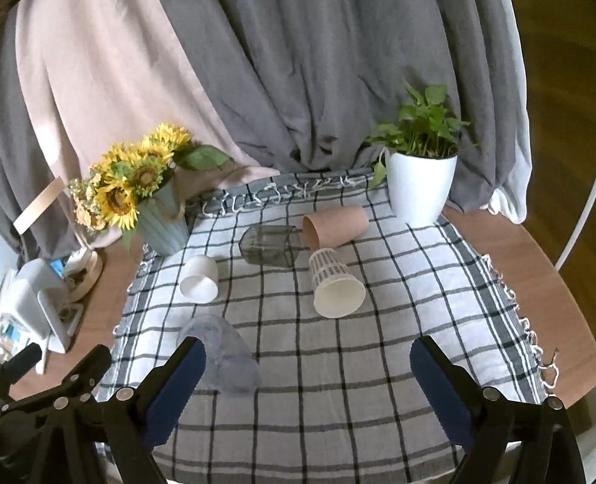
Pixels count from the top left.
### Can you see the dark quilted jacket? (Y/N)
N.

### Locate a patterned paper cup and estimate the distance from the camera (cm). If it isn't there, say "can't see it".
(334, 282), 33.5 centimetres

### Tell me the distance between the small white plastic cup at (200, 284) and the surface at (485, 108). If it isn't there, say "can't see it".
Approximately 59.3 centimetres.

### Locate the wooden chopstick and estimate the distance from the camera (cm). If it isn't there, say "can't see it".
can't see it

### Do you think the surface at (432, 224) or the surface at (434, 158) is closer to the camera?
The surface at (434, 158).

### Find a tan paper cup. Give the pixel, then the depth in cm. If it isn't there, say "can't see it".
(336, 228), 43.7 centimetres

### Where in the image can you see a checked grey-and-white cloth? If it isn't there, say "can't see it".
(346, 377)

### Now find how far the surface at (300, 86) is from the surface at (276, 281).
Approximately 39.6 centimetres.

